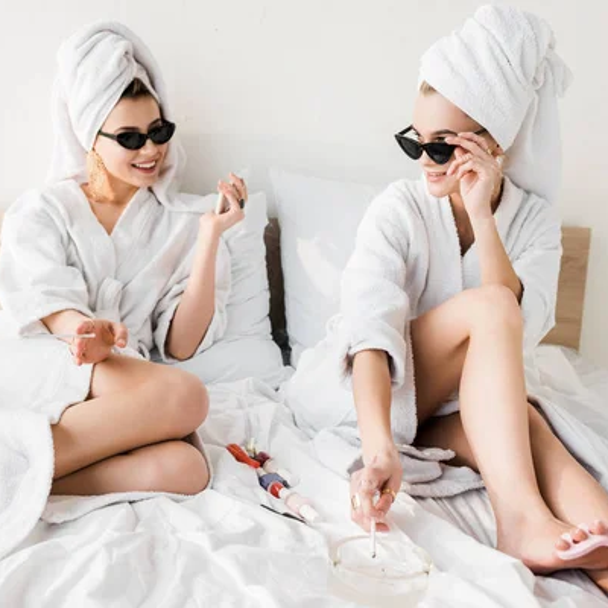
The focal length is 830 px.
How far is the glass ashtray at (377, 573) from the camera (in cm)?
98.0
